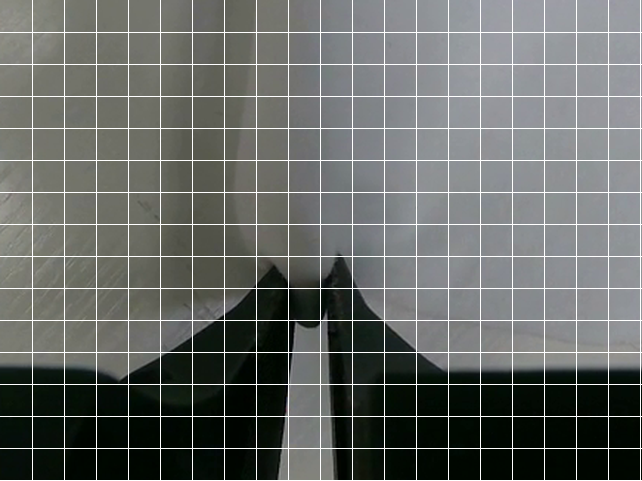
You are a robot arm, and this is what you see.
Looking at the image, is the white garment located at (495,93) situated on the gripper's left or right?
Right
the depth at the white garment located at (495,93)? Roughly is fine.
Approx. 148 mm
